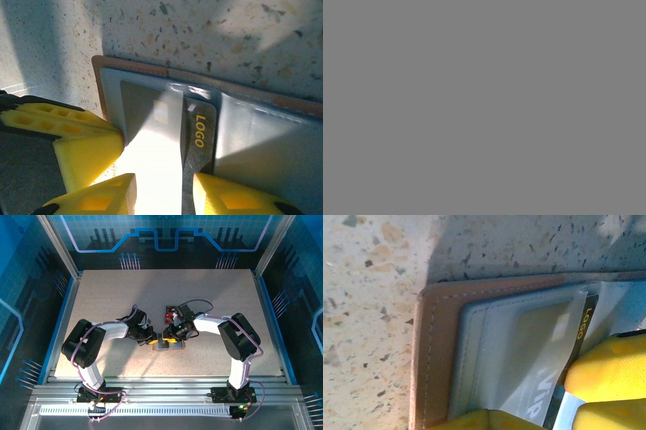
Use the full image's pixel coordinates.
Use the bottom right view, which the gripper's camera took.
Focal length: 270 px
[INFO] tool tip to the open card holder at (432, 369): 0.034 m.
